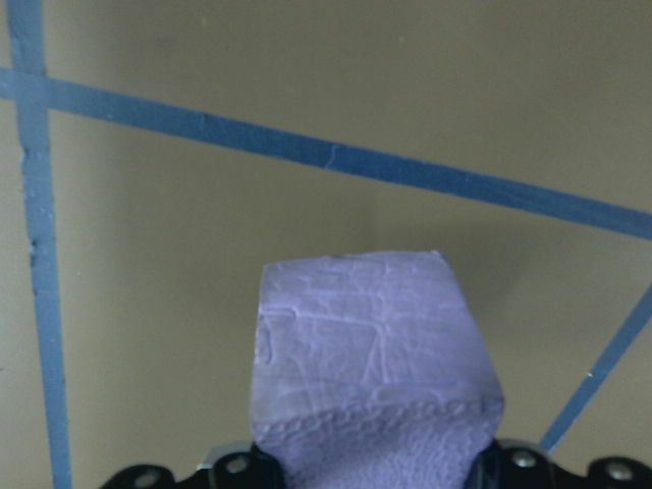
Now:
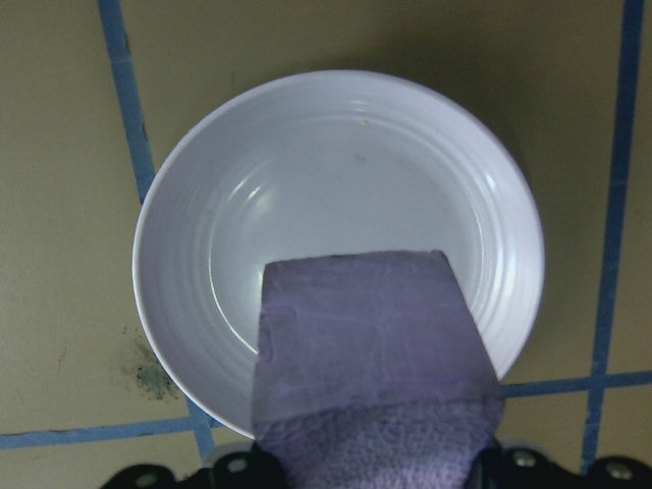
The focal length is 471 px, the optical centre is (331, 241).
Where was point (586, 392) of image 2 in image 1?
[12, 106]
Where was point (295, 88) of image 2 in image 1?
out of view
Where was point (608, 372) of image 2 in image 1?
[50, 74]
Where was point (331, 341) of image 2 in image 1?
moved
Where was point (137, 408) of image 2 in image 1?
out of view
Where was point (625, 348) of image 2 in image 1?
[76, 28]
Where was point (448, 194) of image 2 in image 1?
out of view
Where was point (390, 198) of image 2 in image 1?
out of view
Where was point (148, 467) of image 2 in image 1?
on the gripper
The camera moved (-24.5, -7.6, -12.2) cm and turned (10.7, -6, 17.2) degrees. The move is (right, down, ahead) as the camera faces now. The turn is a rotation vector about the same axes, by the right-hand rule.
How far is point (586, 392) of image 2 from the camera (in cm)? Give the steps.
Same point in image 1: (12, 106)
Lens distortion: small
Corrected for the turn = (12, 106) rotated by (-10.7, 6, -17.2) degrees = (73, 286)
Disparity in x = 73 - 586 = -513 px
Pixels from centre = 73 - 331 = -258 px
Depth = (focal length × move right - pixels from centre × move ahead) / disparity = (471 × (-24.5) - (-258) × (-12.2)) / (-513) = (-11539.5 - 3147.6) / (-513) = -14687.1 / (-513) = 28.6 cm
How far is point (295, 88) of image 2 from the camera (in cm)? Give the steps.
Same point in image 1: out of view, so can't triangulate
Estimated depth ≈ 20.2 cm
